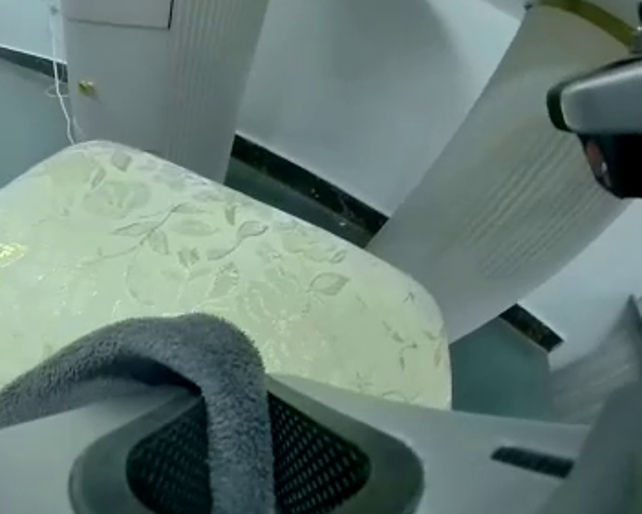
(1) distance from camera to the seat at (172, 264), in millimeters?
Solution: 128 mm.
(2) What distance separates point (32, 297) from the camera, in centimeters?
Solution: 8 cm.
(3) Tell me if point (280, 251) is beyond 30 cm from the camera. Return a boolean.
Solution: False
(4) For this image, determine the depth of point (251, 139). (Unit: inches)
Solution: 34 in.
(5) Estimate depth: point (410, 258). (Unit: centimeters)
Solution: 50 cm.
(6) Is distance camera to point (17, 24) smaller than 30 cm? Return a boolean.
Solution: False
